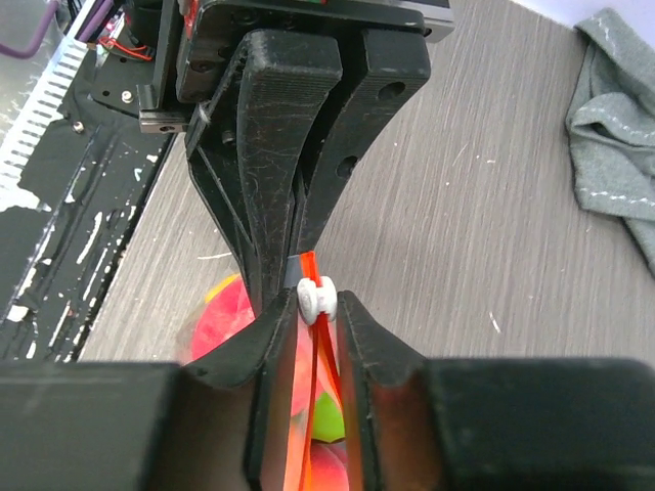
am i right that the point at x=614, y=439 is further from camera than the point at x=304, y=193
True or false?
False
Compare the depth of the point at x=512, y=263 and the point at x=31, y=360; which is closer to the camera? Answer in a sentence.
Weighing the point at x=512, y=263 against the point at x=31, y=360 for camera distance, the nearer is the point at x=31, y=360.
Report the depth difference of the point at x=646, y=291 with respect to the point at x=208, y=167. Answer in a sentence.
In this image, the point at x=646, y=291 is behind the point at x=208, y=167 by roughly 318 mm.
